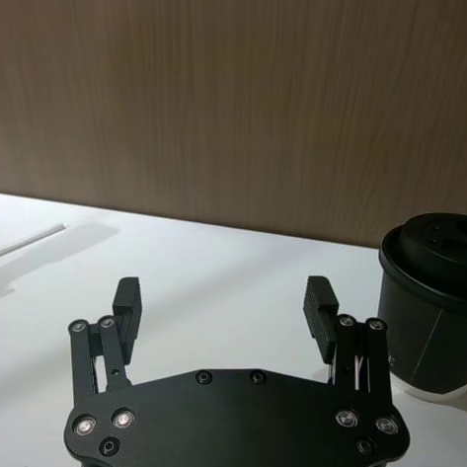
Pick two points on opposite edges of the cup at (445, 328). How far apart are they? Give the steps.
Real span: about 11.6 cm
Endpoints: (445, 213), (445, 397)
Apparent span = 397 - 213 = 184 px
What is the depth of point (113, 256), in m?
0.418
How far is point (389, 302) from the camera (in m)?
0.235
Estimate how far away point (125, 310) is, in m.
0.160
